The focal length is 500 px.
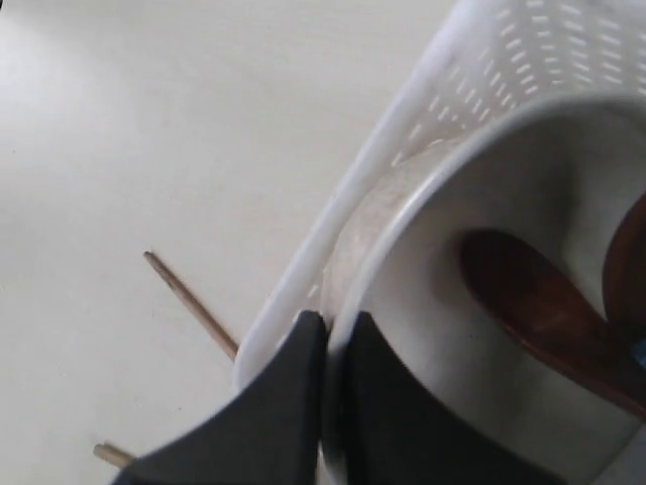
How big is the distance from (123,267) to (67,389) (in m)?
0.099

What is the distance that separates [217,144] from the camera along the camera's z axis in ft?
0.989

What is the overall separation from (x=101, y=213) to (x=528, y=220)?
0.969 feet

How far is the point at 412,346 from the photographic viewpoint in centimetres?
16.2

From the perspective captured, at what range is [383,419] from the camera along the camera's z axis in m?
0.072

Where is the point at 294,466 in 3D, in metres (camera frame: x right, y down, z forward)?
(-0.003, 0.028, 0.057)

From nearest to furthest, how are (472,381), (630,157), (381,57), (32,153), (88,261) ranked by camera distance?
(630,157)
(472,381)
(381,57)
(88,261)
(32,153)

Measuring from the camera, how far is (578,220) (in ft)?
0.528

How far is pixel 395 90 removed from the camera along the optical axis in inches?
9.45

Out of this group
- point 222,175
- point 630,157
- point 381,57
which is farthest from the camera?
point 222,175

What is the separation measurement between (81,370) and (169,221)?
0.126m

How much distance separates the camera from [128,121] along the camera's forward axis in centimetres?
35.3

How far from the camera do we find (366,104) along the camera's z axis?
0.247m

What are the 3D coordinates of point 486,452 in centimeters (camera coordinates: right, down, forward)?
(2.1, 2.9, 6.3)

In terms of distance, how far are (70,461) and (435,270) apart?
0.306 meters

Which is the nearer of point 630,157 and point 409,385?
point 409,385

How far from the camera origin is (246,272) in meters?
0.275

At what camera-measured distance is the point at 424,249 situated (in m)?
0.163

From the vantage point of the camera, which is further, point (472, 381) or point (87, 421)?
point (87, 421)

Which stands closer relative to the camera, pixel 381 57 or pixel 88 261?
pixel 381 57

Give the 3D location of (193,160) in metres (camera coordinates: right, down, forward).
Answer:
(-0.080, -0.039, 0.311)

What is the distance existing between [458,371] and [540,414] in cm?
3.0

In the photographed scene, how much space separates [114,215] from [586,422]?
30.3cm
